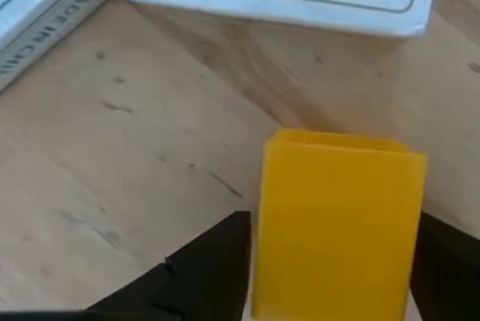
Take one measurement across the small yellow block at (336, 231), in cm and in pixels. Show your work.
Physical size ≈ 3.1 cm
Edges: (260, 224), (415, 240)
Size in pixels = √((415 − 260)² + (240 − 224)²) = 156 px
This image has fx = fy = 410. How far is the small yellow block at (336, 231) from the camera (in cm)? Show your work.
Depth = focal length × physical size / size in pixels = 410 × 3.1 / 156 = 8.1 cm
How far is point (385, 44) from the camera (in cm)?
10.4
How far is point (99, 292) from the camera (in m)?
0.12
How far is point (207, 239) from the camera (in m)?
0.09
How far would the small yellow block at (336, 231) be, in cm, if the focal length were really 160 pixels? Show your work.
Depth = focal length × physical size / size in pixels = 160 × 3.1 / 156 = 3.2 cm
